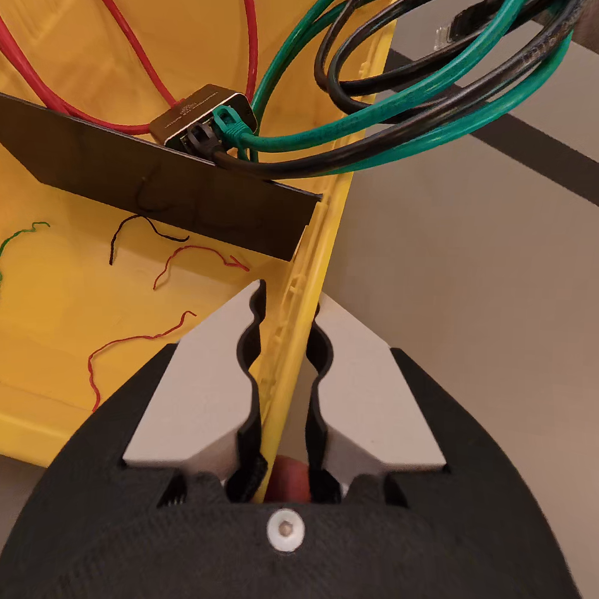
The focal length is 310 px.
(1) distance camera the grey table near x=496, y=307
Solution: 23.9 centimetres
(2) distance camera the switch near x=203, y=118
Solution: 16.2 centimetres
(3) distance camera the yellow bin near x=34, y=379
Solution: 17.1 centimetres
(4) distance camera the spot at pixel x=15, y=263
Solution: 18.9 centimetres
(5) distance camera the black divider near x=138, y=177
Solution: 17.1 centimetres
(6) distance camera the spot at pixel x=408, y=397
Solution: 7.8 centimetres
